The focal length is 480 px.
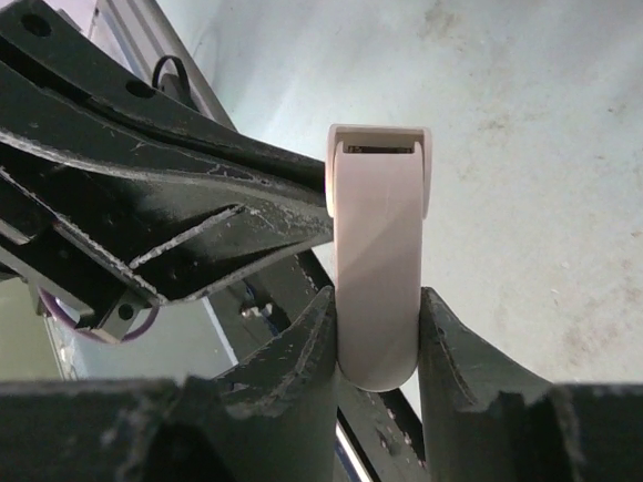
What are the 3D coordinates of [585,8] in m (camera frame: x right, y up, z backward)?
(0.113, 0.100, -0.190)

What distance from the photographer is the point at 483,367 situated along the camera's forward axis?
8.0 centimetres

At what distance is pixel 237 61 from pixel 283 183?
27.7 cm

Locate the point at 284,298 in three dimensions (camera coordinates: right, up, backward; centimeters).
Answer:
(-2.7, -4.3, -36.3)

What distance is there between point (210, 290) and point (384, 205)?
8.8cm

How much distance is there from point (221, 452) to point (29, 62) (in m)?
0.15

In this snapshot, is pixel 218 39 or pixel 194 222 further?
pixel 218 39

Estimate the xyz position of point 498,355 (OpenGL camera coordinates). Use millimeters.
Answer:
(34, -22, -88)

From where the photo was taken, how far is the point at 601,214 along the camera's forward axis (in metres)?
0.19

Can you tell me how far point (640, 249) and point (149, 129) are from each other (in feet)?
0.62

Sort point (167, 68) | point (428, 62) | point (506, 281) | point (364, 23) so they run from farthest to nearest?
1. point (167, 68)
2. point (364, 23)
3. point (428, 62)
4. point (506, 281)

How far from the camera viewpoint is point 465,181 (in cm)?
24.1

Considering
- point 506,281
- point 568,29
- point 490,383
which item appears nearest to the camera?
point 490,383

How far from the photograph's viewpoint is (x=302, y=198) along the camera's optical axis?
0.480 feet

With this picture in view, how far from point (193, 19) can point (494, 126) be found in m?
0.32

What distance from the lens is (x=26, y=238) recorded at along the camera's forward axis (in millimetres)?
155

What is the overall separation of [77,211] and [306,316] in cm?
8.9

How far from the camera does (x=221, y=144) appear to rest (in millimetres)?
155

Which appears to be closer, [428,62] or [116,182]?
[116,182]

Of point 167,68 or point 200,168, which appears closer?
point 200,168

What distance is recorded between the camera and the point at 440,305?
0.12m

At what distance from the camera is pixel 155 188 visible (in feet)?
0.52

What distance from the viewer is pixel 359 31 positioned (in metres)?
0.29
